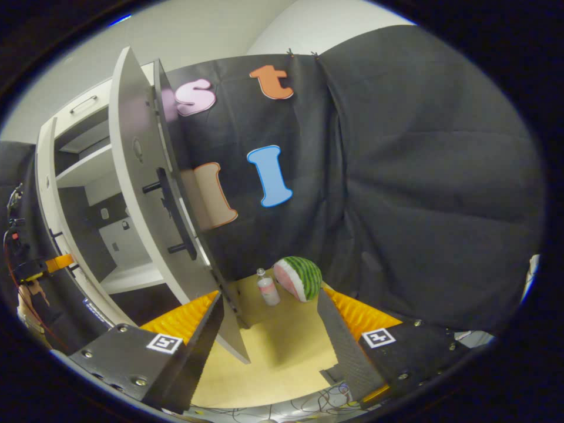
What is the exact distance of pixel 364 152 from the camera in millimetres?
777

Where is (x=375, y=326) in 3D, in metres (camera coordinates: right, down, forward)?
(0.057, 0.074, 0.080)

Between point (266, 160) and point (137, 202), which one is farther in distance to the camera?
point (266, 160)

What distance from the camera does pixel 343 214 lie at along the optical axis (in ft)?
3.252

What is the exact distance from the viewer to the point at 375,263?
0.951 meters

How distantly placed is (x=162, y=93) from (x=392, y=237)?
105.9 cm

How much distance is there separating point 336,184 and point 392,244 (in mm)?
446

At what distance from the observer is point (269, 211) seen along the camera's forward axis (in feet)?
2.758

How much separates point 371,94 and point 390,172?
0.404 meters

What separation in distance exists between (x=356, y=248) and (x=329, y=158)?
0.594 m

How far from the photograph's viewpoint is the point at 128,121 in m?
0.161

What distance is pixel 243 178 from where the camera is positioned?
0.763 meters

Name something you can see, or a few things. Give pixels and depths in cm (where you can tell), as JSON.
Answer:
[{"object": "wooden floor", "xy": [277, 352], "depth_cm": 43.5}, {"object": "dark handle", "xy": [177, 217], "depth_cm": 20.9}, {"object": "small bottle", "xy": [268, 289], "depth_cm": 63.3}, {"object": "shoe cabinet", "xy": [66, 194]}]

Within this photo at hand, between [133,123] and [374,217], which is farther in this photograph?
[374,217]

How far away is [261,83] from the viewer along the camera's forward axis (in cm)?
69.7

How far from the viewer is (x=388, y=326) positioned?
0.077 metres

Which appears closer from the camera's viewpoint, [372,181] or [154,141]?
[154,141]

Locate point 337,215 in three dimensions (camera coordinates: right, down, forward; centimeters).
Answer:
(29.7, 2.5, 96.6)
